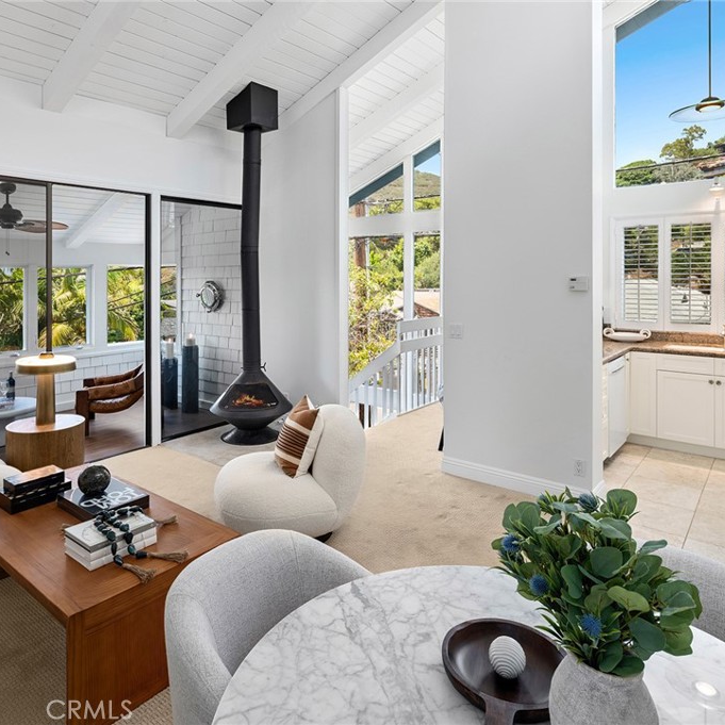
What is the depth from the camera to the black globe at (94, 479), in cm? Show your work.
Edges: (77, 480), (111, 480)
Actual size across the line of sight ≈ 17.4 cm
Size in the image = 111 − 77 = 34 px
Focal length ≈ 510 px
Distance from the camera = focal length × actual size ÷ size in the image = 510 × 17.4 ÷ 34 = 261.0 cm
